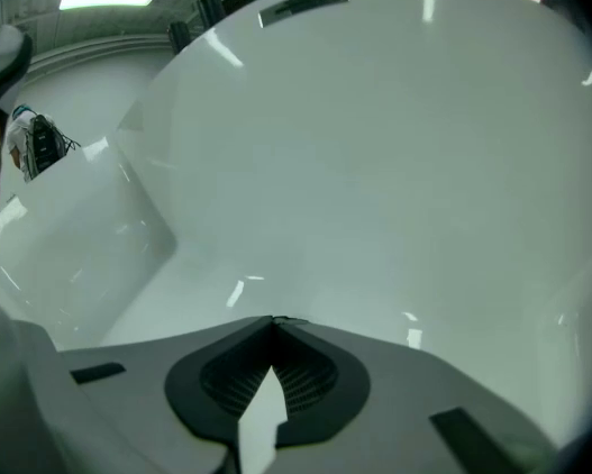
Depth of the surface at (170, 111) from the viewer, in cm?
Around 23.6 cm
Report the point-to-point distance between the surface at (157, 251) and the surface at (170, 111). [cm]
Around 43.5 cm
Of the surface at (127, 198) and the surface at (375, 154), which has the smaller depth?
The surface at (375, 154)
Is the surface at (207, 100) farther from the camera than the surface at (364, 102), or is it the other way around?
The surface at (207, 100)
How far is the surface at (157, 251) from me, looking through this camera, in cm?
Around 45.6 cm
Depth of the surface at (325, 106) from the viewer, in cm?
Around 17.7 cm
